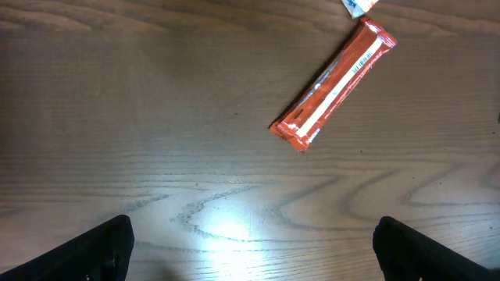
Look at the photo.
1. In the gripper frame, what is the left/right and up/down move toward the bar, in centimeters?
I'd say 9.7 cm right and 0.1 cm up.
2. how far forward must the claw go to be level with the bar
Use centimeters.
22.4 cm more.
